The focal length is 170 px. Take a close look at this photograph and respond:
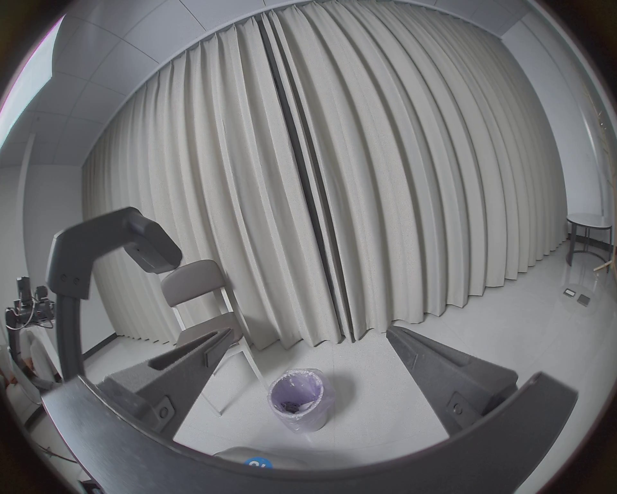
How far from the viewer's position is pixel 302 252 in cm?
102.0

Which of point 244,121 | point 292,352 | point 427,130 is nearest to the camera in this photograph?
point 427,130

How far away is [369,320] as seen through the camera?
1055mm

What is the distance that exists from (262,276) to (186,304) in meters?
0.79

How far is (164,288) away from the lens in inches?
30.88

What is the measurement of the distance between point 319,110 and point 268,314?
1396 mm

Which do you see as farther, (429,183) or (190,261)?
(190,261)

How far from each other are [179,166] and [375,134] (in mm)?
1360

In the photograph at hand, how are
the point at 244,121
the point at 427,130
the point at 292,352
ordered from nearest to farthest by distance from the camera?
the point at 427,130 < the point at 244,121 < the point at 292,352

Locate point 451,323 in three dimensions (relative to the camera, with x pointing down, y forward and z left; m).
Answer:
(0.511, 0.840, -0.969)

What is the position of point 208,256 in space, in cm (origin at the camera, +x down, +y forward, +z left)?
(6.4, 103.1, 68.4)

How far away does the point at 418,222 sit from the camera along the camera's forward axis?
85.6 cm

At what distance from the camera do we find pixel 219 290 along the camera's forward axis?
3.493 feet

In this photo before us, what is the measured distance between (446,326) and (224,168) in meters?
1.82

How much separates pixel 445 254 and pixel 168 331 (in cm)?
245.9

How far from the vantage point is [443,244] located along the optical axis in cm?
85.9

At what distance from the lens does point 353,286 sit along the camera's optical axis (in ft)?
3.17

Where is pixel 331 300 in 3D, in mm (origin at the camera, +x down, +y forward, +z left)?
(332, 1002, -146)

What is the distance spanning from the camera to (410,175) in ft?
2.69

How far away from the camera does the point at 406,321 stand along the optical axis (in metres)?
1.00

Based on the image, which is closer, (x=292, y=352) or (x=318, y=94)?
(x=318, y=94)

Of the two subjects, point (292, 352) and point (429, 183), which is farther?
point (292, 352)

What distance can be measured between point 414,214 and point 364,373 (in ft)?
3.07
